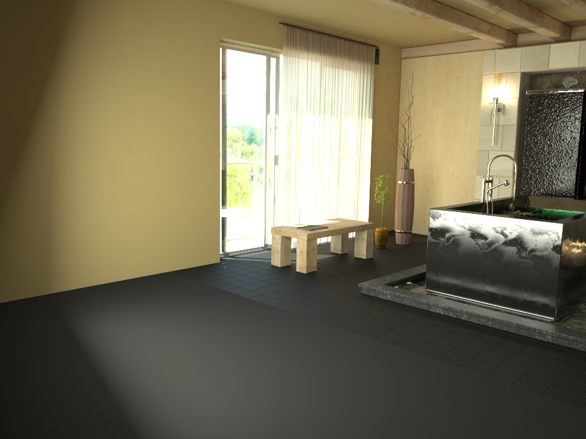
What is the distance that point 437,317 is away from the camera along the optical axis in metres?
3.96

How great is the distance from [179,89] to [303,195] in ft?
6.73

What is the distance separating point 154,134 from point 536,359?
11.9ft

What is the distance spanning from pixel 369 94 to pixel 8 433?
233 inches

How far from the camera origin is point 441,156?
7.31 m

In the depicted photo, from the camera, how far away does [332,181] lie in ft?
22.2

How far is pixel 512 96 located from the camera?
6.24m

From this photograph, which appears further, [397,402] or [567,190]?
[567,190]

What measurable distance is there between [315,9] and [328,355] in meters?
3.78

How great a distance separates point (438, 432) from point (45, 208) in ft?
11.2

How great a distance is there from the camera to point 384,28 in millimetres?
6309

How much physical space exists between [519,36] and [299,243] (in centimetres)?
386

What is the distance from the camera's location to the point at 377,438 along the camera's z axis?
2.33m

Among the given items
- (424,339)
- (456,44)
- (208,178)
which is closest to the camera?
(424,339)

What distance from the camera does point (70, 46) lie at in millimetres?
4262

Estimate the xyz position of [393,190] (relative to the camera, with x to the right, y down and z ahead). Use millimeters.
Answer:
(1488, -434, 7844)

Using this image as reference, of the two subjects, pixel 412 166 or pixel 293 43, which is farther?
pixel 412 166

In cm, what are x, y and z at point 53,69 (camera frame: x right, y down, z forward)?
(-190, -119, 419)

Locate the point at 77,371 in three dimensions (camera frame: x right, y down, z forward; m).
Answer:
(-1.19, 0.84, 2.93)

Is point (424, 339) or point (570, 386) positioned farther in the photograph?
point (424, 339)

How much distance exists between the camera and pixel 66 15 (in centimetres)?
421

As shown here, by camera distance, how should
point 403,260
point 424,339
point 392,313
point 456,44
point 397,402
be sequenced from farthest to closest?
point 456,44
point 403,260
point 392,313
point 424,339
point 397,402

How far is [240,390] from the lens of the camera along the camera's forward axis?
9.03 ft
